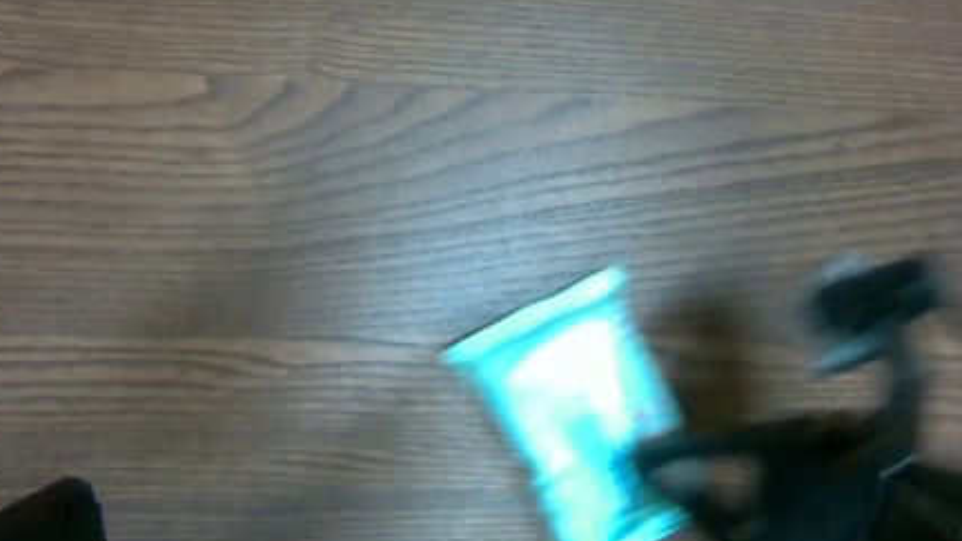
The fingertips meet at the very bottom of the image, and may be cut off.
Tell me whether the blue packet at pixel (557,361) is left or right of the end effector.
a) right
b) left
a) right

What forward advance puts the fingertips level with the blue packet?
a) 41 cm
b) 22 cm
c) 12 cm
b) 22 cm

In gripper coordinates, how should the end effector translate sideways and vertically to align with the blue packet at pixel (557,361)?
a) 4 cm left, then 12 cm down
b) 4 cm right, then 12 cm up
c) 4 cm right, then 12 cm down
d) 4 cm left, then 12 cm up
c) 4 cm right, then 12 cm down

